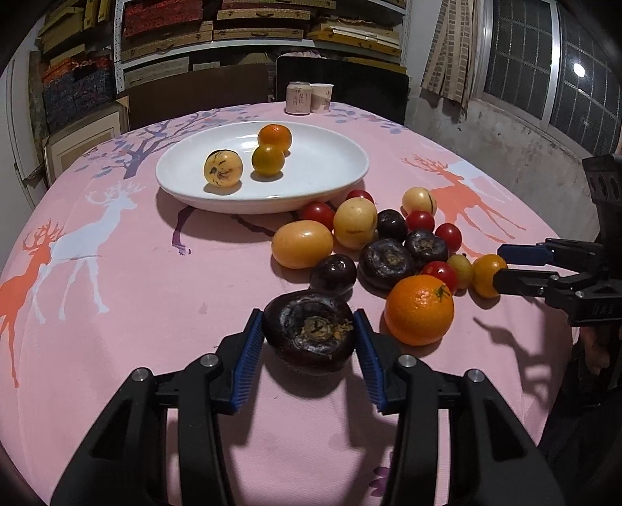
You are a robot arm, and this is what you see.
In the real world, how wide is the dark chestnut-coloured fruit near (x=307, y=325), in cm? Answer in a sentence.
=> Side to side, the width of the dark chestnut-coloured fruit near (x=307, y=325) is about 4.1 centimetres.
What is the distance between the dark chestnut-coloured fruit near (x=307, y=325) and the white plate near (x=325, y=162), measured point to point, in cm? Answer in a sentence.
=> As the crow flies, the dark chestnut-coloured fruit near (x=307, y=325) to the white plate near (x=325, y=162) is 25.3 centimetres.
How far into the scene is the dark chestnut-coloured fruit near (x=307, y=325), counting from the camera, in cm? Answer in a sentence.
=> The depth of the dark chestnut-coloured fruit near (x=307, y=325) is 10.6 centimetres.
